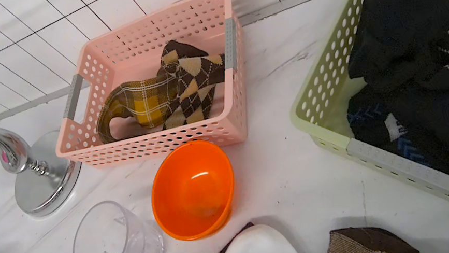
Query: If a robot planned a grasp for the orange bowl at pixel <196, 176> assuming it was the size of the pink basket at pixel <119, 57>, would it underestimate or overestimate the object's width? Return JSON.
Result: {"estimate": "overestimate"}
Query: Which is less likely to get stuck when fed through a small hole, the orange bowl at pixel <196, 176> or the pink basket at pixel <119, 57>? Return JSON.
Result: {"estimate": "the orange bowl"}
